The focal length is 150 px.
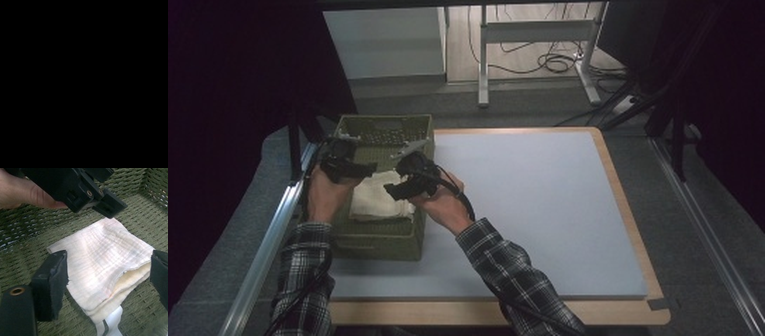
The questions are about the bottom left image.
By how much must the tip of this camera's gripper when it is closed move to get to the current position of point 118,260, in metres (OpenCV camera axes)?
(0.036, 0.007, 0.123)

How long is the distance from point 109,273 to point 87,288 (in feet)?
0.130

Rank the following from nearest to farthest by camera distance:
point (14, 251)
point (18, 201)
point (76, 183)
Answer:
point (76, 183) → point (18, 201) → point (14, 251)

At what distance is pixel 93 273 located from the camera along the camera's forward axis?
234 mm

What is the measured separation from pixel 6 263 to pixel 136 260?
0.224 meters

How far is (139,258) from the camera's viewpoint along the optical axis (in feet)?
0.704

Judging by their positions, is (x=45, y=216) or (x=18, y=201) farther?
(x=45, y=216)

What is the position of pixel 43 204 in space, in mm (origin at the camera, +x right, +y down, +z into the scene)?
(-38, -46, 150)

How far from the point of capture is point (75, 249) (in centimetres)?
25.7

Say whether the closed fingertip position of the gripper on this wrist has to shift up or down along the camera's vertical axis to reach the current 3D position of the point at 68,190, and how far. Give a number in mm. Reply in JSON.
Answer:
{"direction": "up", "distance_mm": 55}

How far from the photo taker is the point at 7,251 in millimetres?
301

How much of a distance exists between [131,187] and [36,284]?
35.1 cm

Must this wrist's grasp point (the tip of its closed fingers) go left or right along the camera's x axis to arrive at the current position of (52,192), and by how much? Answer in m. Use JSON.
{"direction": "left", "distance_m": 0.043}

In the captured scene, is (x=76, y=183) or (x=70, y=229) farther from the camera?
(x=70, y=229)

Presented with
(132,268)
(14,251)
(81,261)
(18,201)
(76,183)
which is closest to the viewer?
(76,183)

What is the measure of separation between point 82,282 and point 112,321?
0.067m

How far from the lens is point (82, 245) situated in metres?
0.262

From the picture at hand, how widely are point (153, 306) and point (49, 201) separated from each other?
0.639 ft

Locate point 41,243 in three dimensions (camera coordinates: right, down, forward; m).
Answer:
(-0.081, -0.016, 0.304)

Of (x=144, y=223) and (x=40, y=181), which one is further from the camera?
(x=144, y=223)

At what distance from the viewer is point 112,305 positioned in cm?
20.8

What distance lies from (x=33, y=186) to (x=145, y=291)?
20.3cm

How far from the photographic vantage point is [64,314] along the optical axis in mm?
219

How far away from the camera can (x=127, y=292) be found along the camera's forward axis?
0.213 metres

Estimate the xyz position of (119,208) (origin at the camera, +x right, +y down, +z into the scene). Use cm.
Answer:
(3.8, -4.5, 15.6)

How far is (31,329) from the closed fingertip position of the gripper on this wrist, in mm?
73

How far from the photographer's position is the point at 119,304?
211mm
